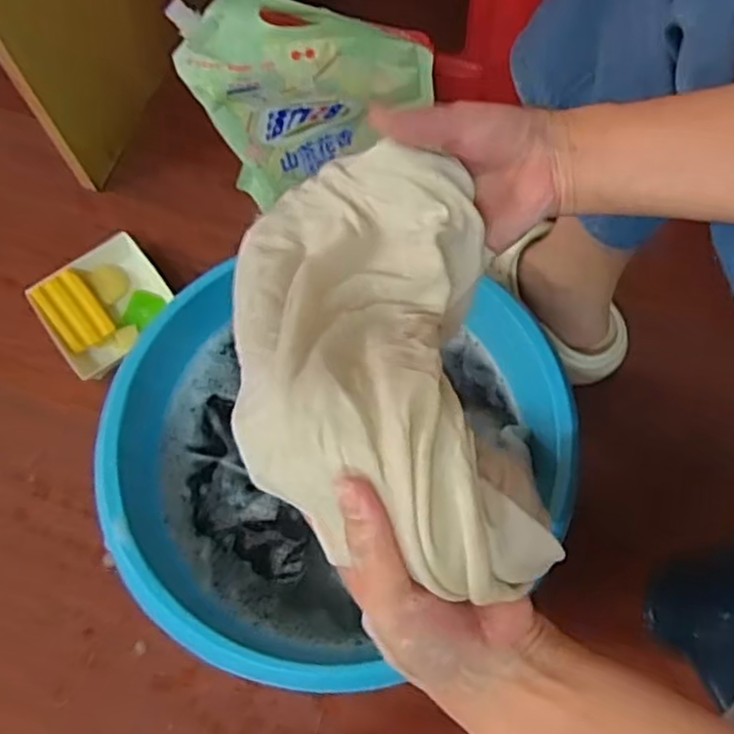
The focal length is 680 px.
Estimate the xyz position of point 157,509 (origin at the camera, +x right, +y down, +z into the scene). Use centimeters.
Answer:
(-18.1, 12.4, 59.1)

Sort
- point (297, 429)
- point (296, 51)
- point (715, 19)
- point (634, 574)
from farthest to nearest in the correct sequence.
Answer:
point (634, 574) → point (296, 51) → point (715, 19) → point (297, 429)

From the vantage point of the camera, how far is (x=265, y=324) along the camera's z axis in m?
0.33

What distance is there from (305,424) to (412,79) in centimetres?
42.5

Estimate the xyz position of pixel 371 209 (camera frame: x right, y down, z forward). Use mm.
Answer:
(2, -85, 368)

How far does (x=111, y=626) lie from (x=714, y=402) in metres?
0.64

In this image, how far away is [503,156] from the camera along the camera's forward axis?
0.37m

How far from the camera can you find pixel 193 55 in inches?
22.55

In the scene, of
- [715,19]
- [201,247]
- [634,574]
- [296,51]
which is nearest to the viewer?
[715,19]

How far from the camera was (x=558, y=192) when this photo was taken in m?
0.38

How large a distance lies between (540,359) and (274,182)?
1.067ft

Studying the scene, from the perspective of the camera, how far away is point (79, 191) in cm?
77.0

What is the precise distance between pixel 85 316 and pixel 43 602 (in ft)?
0.92

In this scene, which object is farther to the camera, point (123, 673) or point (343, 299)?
point (123, 673)

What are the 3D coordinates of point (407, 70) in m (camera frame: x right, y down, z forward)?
(0.035, -0.256, 0.590)

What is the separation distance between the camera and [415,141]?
1.163 feet

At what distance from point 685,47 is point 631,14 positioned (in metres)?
0.08

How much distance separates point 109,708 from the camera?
2.015 feet

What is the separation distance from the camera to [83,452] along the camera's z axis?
69.3cm

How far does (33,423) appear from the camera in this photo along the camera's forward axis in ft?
2.30

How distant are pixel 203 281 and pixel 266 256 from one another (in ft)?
0.74

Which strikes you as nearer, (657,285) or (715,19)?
(715,19)

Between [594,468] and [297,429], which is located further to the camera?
[594,468]
